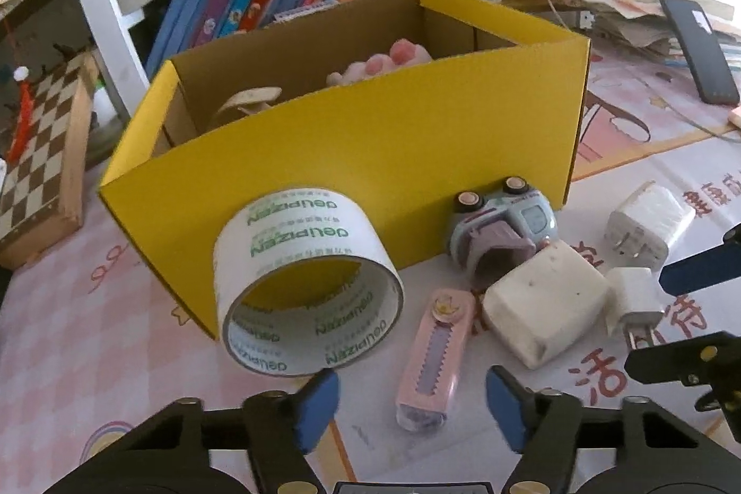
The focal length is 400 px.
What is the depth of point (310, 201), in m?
0.16
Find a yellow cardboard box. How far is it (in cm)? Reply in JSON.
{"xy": [360, 141], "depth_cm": 15.7}
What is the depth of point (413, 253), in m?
0.22
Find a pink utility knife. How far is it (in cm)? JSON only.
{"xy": [435, 359], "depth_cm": 17.8}
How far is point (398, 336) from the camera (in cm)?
20.4
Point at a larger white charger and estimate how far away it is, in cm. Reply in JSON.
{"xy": [652, 227], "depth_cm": 19.9}
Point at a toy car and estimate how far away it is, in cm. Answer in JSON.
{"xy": [498, 227], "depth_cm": 19.4}
